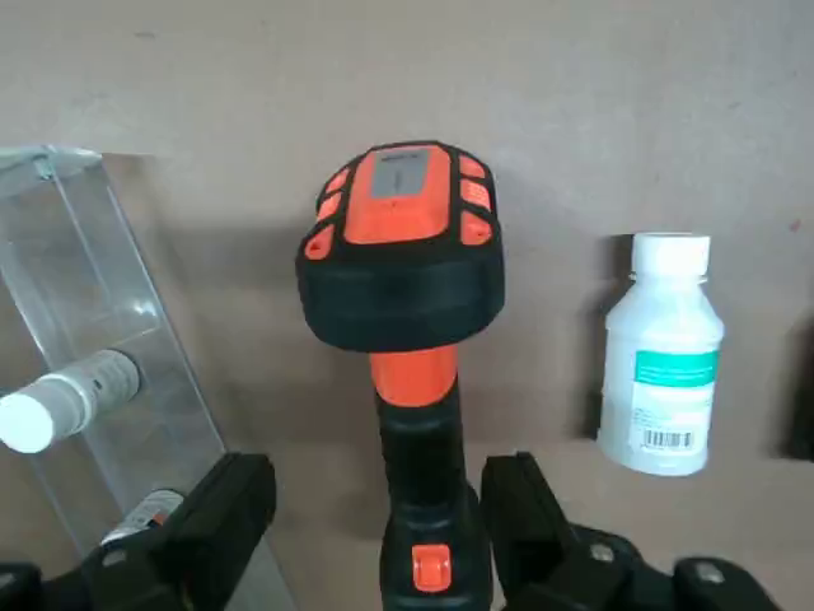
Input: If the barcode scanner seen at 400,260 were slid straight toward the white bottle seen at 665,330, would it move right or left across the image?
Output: Right
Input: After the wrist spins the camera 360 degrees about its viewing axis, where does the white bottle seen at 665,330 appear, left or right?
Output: Right
